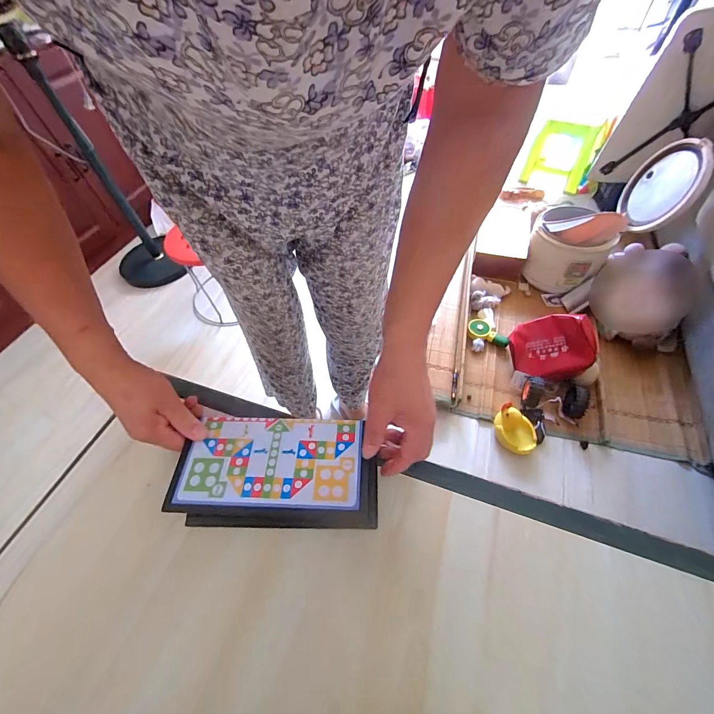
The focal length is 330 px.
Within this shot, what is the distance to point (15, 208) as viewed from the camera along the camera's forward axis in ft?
0.883

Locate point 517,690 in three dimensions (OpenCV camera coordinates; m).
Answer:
(0.122, 0.252, 0.252)

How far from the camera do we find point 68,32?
0.554ft

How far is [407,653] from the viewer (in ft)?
0.904

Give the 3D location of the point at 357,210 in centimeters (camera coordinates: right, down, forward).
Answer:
(0.1, -21.1, 48.0)

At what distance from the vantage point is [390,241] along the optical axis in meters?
0.575

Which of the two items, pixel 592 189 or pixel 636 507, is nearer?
pixel 636 507

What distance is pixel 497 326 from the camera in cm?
117.8

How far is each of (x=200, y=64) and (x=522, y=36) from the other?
0.172m

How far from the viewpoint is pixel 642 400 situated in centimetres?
102.4

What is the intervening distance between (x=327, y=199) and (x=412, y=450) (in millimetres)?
326

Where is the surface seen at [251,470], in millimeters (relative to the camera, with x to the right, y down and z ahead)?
(-108, 116, 340)

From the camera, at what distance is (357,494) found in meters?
0.321

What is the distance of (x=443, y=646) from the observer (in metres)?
0.275

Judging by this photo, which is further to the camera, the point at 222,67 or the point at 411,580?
the point at 411,580

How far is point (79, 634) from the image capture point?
0.301m

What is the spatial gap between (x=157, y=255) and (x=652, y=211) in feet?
6.337

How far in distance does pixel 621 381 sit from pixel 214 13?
136.3cm

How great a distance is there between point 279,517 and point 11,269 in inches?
12.52

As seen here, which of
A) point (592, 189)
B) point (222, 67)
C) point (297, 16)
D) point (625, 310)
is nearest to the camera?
point (297, 16)

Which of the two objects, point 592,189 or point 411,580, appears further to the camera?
point 592,189

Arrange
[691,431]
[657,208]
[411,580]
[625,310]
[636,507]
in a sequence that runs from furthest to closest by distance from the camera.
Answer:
[625,310] → [657,208] → [691,431] → [636,507] → [411,580]

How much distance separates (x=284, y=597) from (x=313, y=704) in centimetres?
7.6
